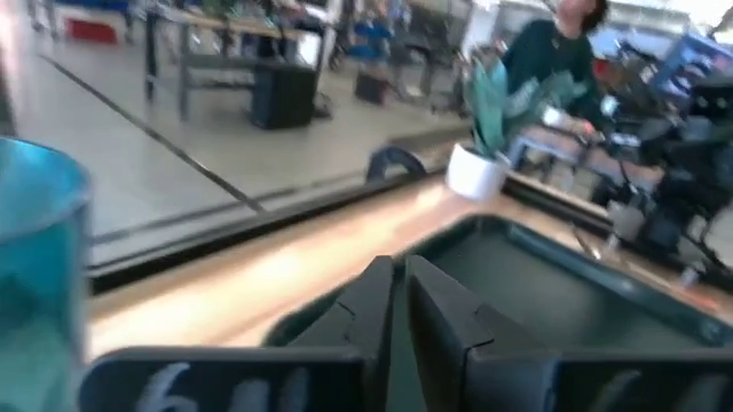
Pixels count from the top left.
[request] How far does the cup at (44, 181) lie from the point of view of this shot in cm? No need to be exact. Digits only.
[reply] 15
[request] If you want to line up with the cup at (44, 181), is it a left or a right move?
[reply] left
